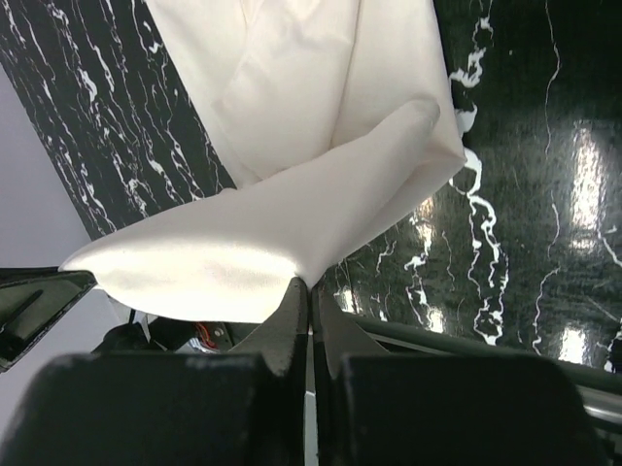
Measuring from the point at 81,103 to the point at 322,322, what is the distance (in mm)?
581

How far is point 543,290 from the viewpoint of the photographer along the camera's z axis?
28.9cm

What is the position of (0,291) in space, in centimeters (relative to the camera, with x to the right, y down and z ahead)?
(-22.2, 3.9, 26.6)

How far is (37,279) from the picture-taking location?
0.908 ft

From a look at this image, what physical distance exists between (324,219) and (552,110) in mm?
175

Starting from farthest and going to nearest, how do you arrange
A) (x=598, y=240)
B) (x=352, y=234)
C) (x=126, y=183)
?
(x=126, y=183), (x=598, y=240), (x=352, y=234)

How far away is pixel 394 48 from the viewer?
10.20 inches

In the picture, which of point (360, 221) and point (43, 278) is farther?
point (43, 278)

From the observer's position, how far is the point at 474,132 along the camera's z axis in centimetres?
26.4

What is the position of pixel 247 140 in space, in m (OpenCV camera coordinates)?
(-0.064, -0.092, 0.360)

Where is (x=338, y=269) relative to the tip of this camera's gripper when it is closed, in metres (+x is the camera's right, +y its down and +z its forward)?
(0.027, 0.015, 0.253)

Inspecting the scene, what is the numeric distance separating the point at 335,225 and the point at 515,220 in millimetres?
183

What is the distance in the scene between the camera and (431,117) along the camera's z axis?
234mm

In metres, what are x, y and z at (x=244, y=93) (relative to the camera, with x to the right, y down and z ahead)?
(-0.063, -0.128, 0.338)

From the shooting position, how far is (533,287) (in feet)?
0.961

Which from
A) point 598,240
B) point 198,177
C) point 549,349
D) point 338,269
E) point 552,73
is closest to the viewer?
point 552,73

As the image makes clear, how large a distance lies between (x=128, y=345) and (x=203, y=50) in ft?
1.347

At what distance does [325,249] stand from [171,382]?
0.117 metres

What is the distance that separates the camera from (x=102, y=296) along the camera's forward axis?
2.708 feet

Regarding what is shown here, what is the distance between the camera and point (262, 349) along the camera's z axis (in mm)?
80

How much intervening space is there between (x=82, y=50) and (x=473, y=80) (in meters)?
0.472

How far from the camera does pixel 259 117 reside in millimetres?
341

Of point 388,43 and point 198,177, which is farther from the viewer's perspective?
point 198,177

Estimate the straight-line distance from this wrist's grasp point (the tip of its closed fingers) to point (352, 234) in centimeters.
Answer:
3.0

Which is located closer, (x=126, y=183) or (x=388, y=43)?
(x=388, y=43)

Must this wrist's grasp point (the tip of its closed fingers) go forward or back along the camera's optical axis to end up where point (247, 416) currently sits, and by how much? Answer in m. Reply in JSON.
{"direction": "back", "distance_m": 0.115}

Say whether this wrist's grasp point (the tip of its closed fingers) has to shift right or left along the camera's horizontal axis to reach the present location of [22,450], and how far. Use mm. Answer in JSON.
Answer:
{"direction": "left", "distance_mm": 21}
